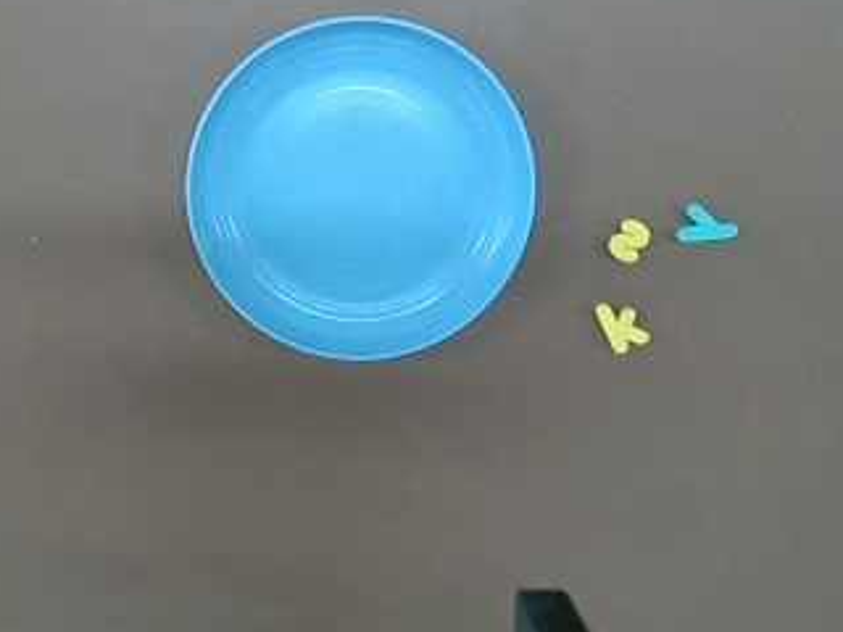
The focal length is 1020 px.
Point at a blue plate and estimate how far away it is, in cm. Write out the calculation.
Position in the image: (359, 169)
Edges: (188, 188), (533, 188)
Size in pixels = 533 - 188 = 345 px
Real size ≈ 19.5 cm
Depth = focal length * real size / size in pixels = 1020 * 19.5 / 345 = 57.7 cm
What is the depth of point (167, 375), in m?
0.629
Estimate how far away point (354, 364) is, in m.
0.623
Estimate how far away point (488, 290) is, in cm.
58.7
